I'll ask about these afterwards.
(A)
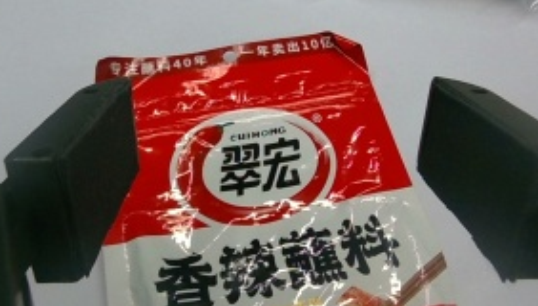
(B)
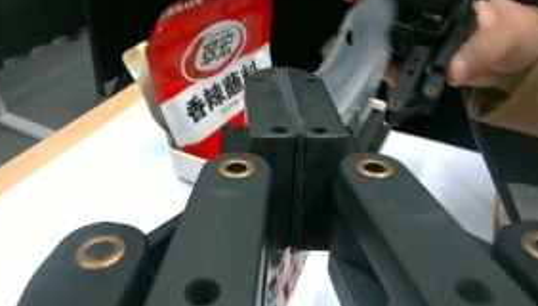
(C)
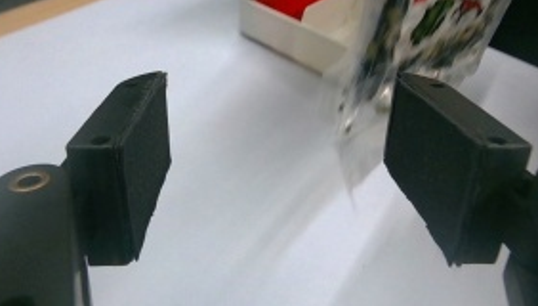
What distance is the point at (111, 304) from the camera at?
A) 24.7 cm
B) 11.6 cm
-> A
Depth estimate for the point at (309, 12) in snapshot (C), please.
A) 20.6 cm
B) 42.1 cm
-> B
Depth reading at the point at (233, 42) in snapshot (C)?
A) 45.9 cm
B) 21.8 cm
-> A
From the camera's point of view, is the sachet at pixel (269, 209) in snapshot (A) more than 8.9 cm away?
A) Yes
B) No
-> A
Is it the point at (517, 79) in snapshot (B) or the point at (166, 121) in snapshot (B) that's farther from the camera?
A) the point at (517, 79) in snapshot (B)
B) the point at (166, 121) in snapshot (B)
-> B
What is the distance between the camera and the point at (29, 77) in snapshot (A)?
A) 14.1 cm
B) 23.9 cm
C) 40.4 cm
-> B
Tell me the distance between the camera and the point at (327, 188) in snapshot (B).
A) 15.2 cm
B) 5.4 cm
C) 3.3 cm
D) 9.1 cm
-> D
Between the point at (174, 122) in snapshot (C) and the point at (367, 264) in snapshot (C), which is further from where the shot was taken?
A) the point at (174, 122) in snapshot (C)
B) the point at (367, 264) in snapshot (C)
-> A
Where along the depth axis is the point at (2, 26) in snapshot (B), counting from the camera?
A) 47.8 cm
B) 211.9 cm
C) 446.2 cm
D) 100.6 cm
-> B
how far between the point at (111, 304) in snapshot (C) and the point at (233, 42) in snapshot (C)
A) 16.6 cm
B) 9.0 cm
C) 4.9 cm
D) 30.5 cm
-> D
